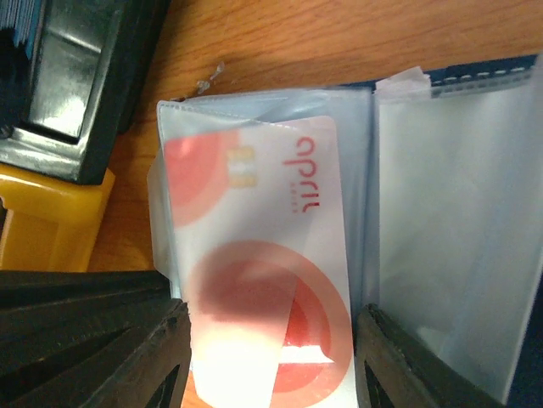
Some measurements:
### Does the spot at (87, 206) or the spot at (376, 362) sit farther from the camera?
the spot at (87, 206)

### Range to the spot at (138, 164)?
roughly 14.8 centimeters

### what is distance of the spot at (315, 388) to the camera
roughly 9.2 centimeters

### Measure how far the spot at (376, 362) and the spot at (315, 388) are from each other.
roughly 2.4 centimeters

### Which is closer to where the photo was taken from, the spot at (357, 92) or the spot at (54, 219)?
the spot at (357, 92)

